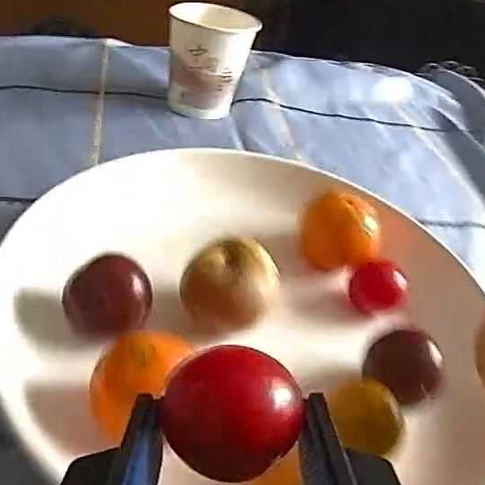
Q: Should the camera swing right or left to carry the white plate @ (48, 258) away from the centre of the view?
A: right
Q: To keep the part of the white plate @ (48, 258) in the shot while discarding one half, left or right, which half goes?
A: right
